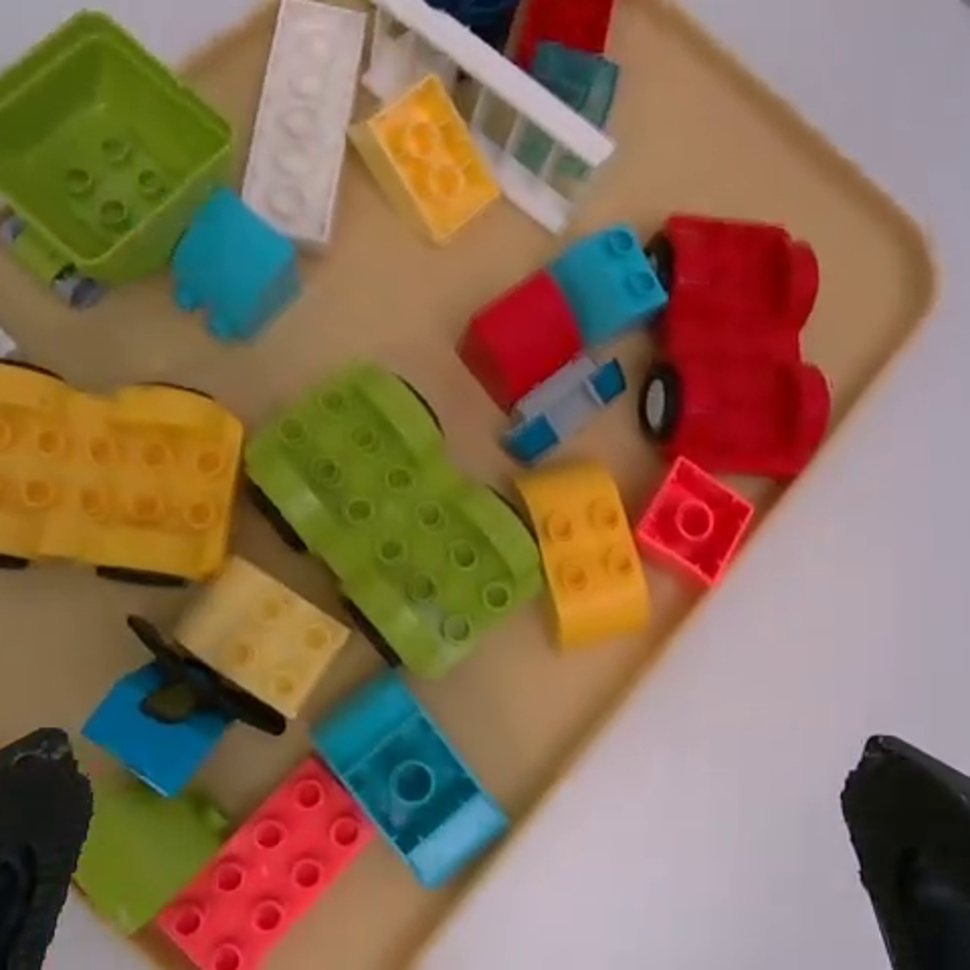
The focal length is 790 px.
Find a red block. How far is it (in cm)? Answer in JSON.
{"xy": [306, 833], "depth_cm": 24.0}
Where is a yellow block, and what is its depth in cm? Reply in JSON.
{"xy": [574, 504], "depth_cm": 26.4}
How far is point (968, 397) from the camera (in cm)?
31.9
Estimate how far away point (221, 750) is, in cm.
25.1
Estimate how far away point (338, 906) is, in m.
0.249
